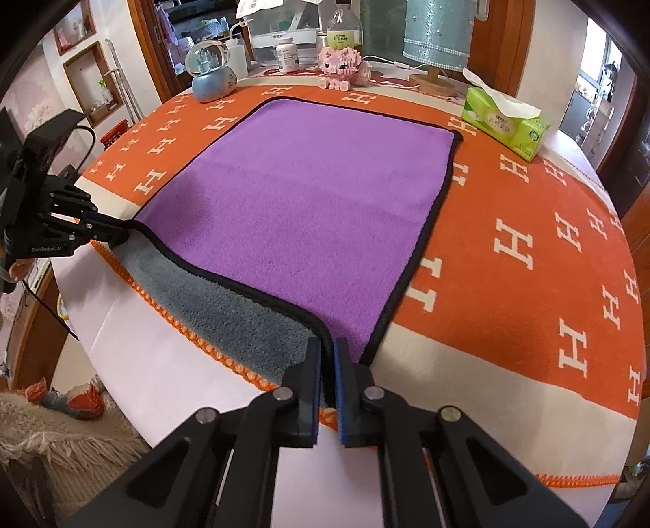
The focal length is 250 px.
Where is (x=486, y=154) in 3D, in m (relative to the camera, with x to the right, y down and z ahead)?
(0.211, -0.164, 0.247)

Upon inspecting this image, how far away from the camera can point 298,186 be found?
21.7 cm

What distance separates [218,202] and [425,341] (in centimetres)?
21.6

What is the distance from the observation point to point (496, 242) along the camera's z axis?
18.1cm

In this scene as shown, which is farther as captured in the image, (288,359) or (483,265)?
(483,265)

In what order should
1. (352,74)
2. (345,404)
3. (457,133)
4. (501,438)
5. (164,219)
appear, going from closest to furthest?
(345,404), (501,438), (164,219), (457,133), (352,74)

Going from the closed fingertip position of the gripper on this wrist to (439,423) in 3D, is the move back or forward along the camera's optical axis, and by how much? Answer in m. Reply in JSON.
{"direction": "back", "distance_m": 0.070}

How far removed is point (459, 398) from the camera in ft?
0.422

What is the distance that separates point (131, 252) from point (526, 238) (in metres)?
0.389

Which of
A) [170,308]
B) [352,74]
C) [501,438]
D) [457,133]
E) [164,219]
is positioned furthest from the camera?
[352,74]

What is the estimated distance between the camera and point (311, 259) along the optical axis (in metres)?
0.179

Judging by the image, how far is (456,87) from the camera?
1.285 feet

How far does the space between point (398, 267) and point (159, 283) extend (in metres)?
0.187

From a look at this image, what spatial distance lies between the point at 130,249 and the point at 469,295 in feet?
1.002

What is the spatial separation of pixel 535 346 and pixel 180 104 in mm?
793

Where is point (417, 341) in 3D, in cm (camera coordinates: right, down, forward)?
(5.9, 4.0, 14.9)

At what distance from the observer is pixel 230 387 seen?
0.143 metres

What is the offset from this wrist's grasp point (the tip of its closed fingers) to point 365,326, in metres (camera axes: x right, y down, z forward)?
(0.024, -0.007, 0.024)

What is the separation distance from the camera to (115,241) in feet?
0.624

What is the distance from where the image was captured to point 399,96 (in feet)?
1.107

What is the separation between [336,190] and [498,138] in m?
0.286

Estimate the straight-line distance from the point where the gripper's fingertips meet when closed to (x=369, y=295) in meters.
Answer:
0.051

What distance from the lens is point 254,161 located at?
243 millimetres

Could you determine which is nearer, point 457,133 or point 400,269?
point 400,269

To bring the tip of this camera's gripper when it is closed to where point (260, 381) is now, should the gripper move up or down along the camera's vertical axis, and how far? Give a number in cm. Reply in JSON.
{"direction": "down", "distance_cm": 2.8}

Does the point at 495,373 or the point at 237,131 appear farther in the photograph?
the point at 237,131

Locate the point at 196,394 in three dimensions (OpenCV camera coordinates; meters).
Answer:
(-0.089, 0.079, 0.140)
